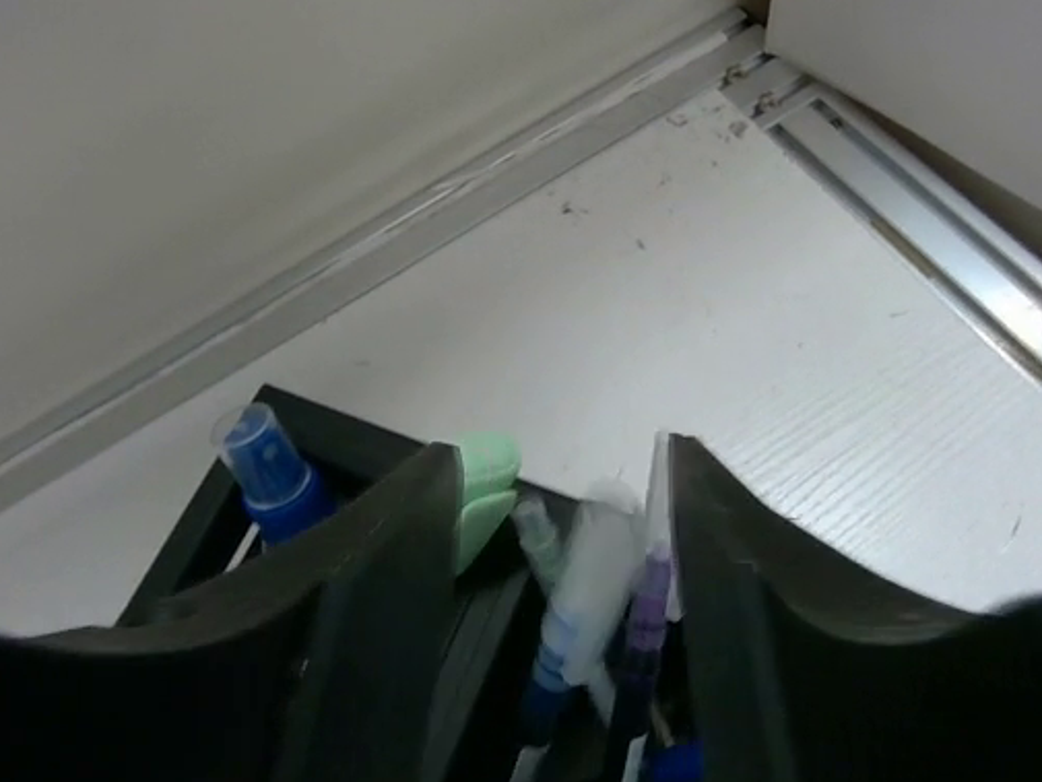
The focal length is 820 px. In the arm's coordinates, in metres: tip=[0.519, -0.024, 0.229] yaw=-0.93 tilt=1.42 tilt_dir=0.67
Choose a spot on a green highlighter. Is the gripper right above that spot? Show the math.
Green highlighter: at (490, 457)
Where the gripper would land: (660, 664)
Gap right in the image ≈ -0.023 m
Gap up in the image ≈ 0.015 m
Image right, in the arm's axes = (cos(yaw), sin(yaw)) = (cos(-0.93), sin(-0.93)) = (0.598, -0.802)
Image up, in the arm's axes = (-sin(yaw), cos(yaw)) = (0.802, 0.598)
Move = gap right · image right + gap up · image up = -0.023 · (0.598, -0.802) + 0.015 · (0.802, 0.598) = (-0.002, 0.027) m
Goal = tip + move = (0.519, -0.024) + (-0.002, 0.027) = (0.517, 0.003) m
Distance to move = √((-0.002)² + 0.027²) = 0.027 m
Lined up (within 0.02 m)? 0.027 ≥ 0.02, so no
